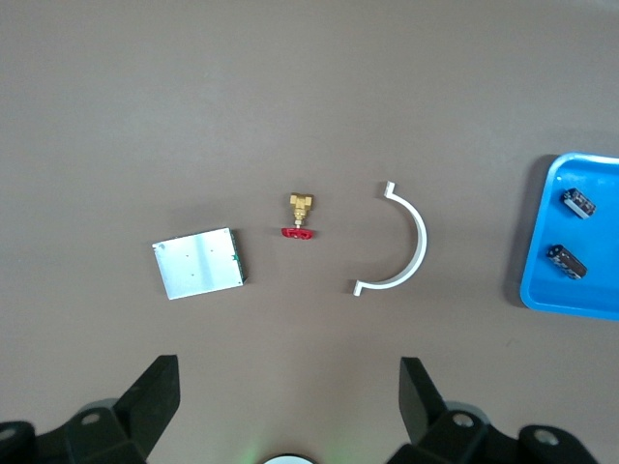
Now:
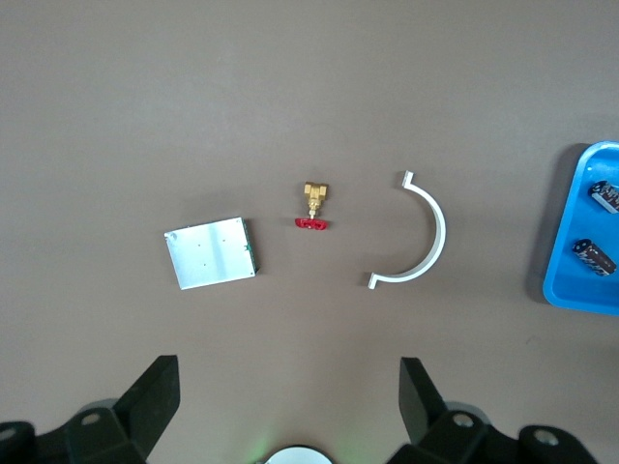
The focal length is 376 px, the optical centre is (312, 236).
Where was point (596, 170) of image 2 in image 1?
[565, 179]
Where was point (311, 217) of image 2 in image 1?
[297, 226]
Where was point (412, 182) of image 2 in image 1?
[394, 192]
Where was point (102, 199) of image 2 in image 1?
[89, 211]
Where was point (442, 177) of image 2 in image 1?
[422, 187]
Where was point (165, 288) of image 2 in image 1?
[154, 299]
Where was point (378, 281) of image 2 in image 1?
[363, 288]
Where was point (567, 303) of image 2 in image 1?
[543, 306]
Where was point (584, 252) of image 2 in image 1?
[557, 257]
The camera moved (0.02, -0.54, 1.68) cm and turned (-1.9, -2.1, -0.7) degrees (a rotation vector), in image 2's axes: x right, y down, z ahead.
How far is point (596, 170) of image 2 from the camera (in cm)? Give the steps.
Same point in image 1: (565, 179)
Lens distortion: small
Without the rotation = (565, 179) rotated by (1.9, 2.1, 0.7) degrees = (588, 168)
Shift in x = 588 - 596 = -8 px, too small to triangulate
Depth ~ 57.8 cm
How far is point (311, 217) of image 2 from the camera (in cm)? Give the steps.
Same point in image 1: (297, 226)
Lens distortion: small
Without the rotation = (297, 226) rotated by (1.9, 2.1, 0.7) degrees = (311, 213)
Shift in y = 213 - 217 = -4 px, too small to triangulate
Depth ~ 59.5 cm
